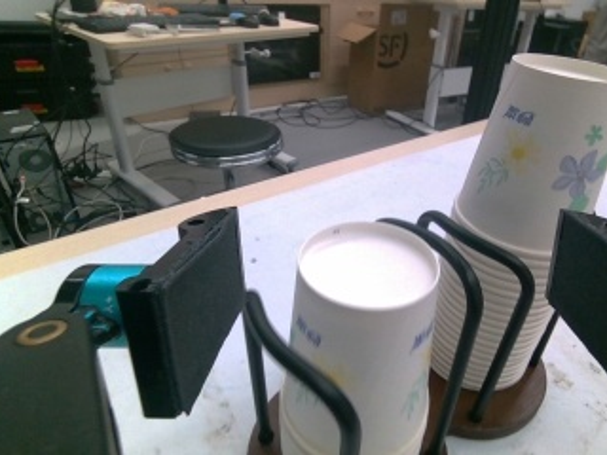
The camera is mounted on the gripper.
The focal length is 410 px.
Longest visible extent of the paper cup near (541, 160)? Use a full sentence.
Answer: End to end, the paper cup near (541, 160) spans about 9.7 cm.
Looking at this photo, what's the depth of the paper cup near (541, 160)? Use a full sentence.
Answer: The camera sees the paper cup near (541, 160) at a depth of 18.0 cm.
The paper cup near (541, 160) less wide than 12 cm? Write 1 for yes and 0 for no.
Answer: 1
